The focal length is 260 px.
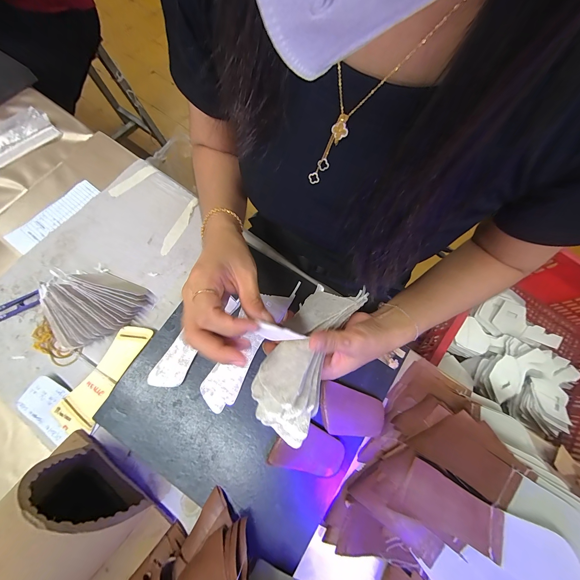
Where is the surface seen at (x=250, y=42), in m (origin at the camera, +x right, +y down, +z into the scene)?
(-0.026, -0.167, 0.176)

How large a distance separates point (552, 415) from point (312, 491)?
690mm

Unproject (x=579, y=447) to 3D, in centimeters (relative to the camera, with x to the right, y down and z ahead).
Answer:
(66.4, 36.0, 59.8)

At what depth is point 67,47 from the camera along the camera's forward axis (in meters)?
0.749

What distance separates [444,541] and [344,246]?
12.45 inches

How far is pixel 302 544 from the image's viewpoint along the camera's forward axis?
0.966 ft

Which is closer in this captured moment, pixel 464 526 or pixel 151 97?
pixel 464 526

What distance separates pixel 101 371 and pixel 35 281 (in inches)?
7.14

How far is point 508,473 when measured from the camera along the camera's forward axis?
0.266 m

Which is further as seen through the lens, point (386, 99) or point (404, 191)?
point (404, 191)

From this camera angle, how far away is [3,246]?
0.406m

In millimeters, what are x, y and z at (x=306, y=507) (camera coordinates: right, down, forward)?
(19, 252, 303)

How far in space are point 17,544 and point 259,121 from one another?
383mm

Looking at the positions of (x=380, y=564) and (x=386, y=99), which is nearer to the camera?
(x=386, y=99)

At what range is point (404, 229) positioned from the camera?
8.42 inches

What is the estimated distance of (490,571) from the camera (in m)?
0.242

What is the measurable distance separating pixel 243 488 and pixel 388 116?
39.7cm

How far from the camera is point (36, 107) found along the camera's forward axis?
19.43 inches

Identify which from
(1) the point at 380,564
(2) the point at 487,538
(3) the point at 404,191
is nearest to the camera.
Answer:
(3) the point at 404,191

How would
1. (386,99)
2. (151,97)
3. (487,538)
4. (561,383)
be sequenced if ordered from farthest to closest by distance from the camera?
(151,97), (561,383), (487,538), (386,99)

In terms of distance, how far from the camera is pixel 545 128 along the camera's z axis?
15.2 centimetres

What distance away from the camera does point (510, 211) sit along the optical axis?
22.3 cm

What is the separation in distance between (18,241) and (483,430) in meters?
0.696
